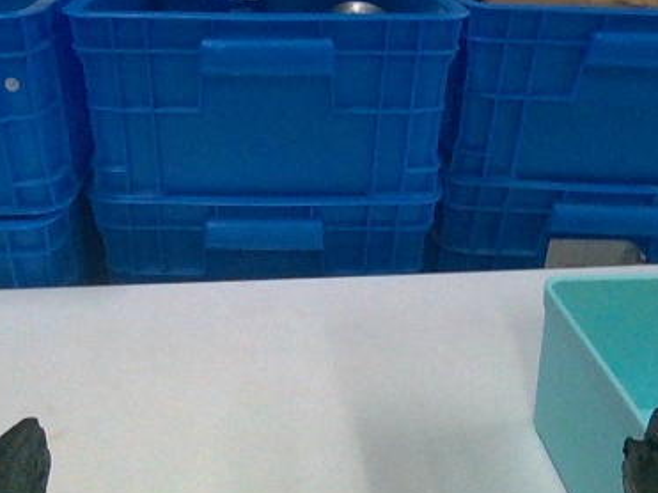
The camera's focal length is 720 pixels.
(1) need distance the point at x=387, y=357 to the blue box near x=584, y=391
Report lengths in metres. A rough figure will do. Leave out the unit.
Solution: 0.17
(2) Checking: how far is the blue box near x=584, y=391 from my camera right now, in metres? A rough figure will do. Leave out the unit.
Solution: 0.38
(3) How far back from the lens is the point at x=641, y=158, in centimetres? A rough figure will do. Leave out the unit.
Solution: 68
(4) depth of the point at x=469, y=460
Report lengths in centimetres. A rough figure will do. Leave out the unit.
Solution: 43
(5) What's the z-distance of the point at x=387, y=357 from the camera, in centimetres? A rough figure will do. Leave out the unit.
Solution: 52
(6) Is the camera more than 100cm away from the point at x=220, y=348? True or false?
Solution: false
